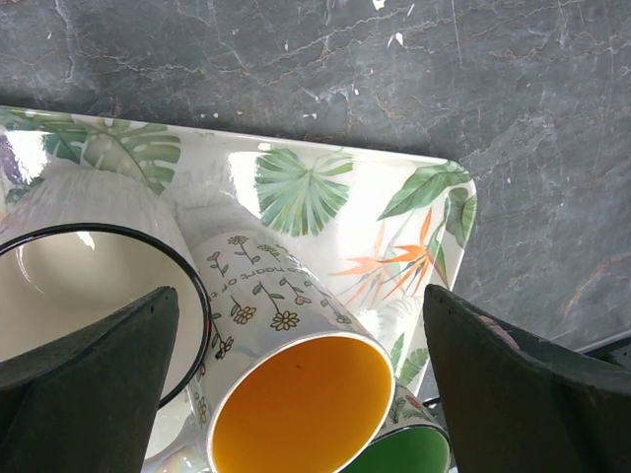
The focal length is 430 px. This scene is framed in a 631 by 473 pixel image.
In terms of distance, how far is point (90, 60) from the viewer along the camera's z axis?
8.03 inches

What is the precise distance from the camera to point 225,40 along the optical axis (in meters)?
0.226

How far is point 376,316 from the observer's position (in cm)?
34.5

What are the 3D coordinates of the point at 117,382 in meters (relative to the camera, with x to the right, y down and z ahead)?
(-0.046, 0.034, 0.098)

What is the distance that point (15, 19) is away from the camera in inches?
7.34

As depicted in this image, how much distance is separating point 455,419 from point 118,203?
141mm

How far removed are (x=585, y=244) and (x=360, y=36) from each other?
330 millimetres

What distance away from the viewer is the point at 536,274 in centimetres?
42.1

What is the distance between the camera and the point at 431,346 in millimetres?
138

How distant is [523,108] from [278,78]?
0.200m

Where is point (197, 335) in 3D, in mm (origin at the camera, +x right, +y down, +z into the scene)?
(-48, 40, 172)

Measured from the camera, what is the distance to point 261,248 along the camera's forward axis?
23.3cm

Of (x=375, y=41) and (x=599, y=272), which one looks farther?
(x=599, y=272)

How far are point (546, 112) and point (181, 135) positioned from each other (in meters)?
0.284

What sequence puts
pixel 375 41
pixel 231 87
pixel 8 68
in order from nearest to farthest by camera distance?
pixel 8 68, pixel 231 87, pixel 375 41

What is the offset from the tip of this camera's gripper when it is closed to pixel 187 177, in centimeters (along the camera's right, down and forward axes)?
(-6.6, -5.2, 9.1)

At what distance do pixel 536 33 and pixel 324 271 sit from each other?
9.04 inches

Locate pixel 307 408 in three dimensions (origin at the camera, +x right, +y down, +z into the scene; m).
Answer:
(-0.005, 0.092, 0.226)

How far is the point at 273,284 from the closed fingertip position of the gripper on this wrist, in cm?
4.8

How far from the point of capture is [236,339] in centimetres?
17.0

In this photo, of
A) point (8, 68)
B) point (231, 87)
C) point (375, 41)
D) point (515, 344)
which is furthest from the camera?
point (375, 41)

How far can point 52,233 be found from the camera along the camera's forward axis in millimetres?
134

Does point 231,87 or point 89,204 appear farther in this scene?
point 231,87

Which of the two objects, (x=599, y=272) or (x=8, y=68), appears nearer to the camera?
(x=8, y=68)

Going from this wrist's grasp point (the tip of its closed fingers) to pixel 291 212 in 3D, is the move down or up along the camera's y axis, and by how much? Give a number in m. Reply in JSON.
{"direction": "up", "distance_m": 0.035}

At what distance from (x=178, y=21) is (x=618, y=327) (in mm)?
593

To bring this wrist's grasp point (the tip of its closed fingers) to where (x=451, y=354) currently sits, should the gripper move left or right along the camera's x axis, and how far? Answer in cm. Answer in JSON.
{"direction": "right", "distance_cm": 4.4}
